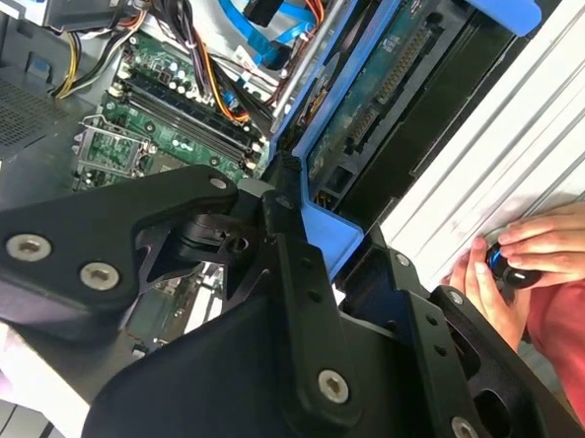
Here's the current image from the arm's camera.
### Which of the disk at (376, 91) and the spot at pixel (109, 391) is at the greater distance from the camera?
disk at (376, 91)

### Could you figure out which of the spot at pixel (217, 141) and the spot at pixel (410, 157) is farther away?
spot at pixel (217, 141)

### Please tell me whether the spot at pixel (218, 58) or the spot at pixel (37, 376) is farther from the camera.
spot at pixel (218, 58)

